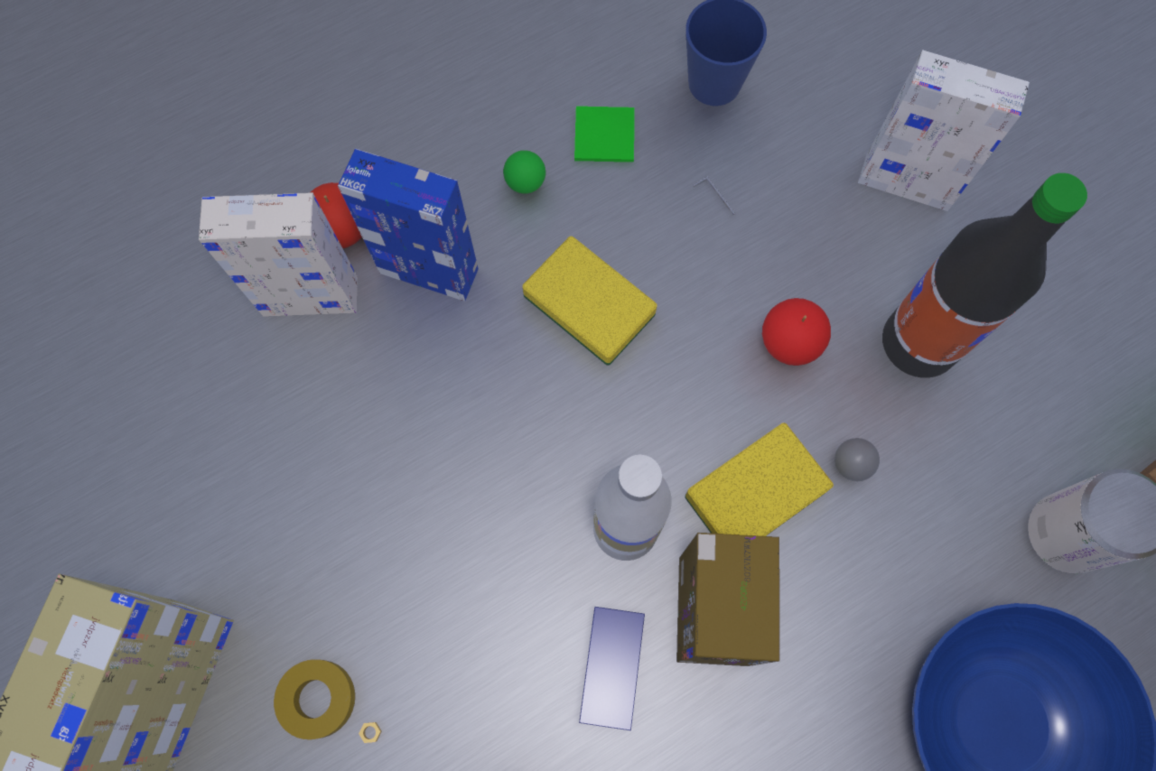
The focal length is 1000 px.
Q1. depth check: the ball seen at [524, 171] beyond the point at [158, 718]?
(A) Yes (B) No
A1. A

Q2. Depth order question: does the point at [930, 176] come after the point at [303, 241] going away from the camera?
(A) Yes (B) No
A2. A

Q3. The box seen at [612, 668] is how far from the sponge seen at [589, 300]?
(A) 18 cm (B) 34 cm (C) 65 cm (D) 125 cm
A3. B

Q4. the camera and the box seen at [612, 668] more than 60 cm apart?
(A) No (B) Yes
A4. B

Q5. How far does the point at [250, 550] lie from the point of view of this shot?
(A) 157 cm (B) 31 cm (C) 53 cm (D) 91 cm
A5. D

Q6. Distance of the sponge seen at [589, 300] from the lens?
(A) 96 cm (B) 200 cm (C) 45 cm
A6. A

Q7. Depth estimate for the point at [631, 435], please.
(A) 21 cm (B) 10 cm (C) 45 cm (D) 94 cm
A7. D

